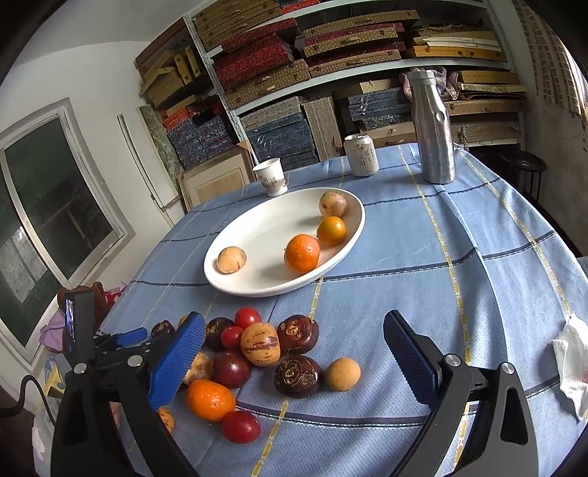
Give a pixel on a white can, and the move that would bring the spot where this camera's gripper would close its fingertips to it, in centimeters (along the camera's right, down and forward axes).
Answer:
(361,154), offset (13.8, -23.8, 30.4)

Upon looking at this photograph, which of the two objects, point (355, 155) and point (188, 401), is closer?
point (188, 401)

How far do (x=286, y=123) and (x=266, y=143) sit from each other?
0.605 ft

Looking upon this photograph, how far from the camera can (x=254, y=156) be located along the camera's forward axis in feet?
4.486

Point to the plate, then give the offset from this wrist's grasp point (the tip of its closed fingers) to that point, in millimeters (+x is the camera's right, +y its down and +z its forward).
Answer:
(265, 235), offset (-55, -64, 270)

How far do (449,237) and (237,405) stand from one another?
0.309 m

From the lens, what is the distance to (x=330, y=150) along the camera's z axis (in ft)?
4.244

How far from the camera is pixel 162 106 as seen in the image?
127.1cm

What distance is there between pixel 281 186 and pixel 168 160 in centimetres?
142.5

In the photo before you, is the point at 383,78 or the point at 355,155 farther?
the point at 383,78

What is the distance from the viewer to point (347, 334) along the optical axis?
0.667ft

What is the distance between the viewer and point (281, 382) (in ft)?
0.544

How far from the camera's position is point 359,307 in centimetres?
22.2

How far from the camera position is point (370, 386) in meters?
0.153

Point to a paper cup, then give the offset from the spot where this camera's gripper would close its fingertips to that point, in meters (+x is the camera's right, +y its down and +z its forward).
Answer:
[271, 177], offset (-0.061, -0.213, 0.397)

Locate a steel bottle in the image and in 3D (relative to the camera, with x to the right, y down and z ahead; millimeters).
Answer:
[434,128], at (235, -207, 291)

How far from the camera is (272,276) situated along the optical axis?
0.980 feet

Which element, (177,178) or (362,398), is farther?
(177,178)

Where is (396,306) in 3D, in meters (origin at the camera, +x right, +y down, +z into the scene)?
(0.100, 0.056, 0.205)

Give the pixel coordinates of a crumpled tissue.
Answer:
[573, 363]

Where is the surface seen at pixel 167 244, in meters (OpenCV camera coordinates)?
(-0.366, -0.017, 0.574)

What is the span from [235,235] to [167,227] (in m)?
1.355
